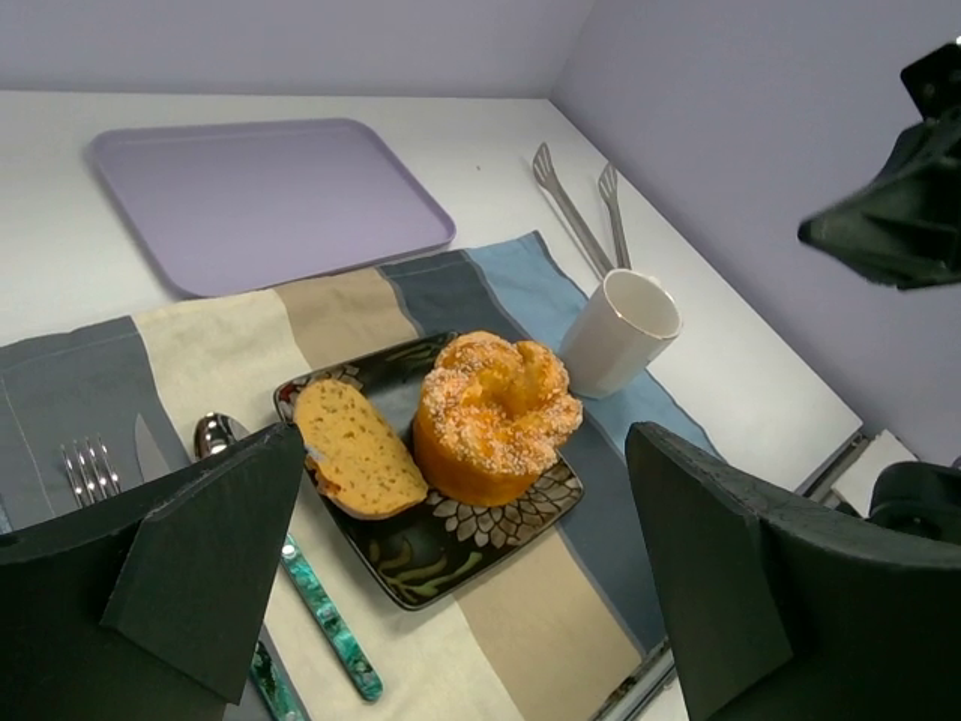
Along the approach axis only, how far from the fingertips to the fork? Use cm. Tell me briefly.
9.9 cm more.

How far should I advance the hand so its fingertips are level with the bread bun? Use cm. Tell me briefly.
16.7 cm.

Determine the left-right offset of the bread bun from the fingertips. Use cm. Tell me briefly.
Something like 1.3 cm right.

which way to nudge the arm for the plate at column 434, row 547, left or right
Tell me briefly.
Left, as far as I can tell.

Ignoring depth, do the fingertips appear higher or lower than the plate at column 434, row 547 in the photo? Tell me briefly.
The fingertips are higher in the photo.

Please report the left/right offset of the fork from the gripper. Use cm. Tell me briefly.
24.0 cm left.

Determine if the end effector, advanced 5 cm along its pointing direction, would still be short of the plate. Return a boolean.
True

